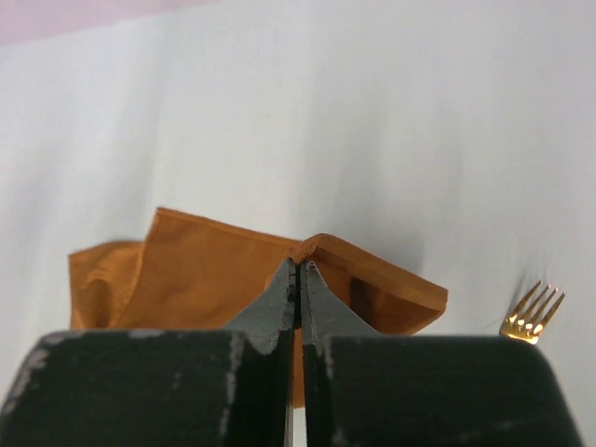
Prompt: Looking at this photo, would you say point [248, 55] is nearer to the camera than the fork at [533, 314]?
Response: no

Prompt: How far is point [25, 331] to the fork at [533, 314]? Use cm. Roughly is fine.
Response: I'd say 61 centimetres.

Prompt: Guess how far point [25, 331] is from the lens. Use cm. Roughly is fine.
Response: 49 centimetres or so.

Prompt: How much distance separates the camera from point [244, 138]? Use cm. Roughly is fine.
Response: 44 centimetres, roughly.

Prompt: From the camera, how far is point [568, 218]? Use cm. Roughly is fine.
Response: Depth: 31 centimetres.

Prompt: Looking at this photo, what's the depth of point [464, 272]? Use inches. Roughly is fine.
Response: It's 13 inches away.

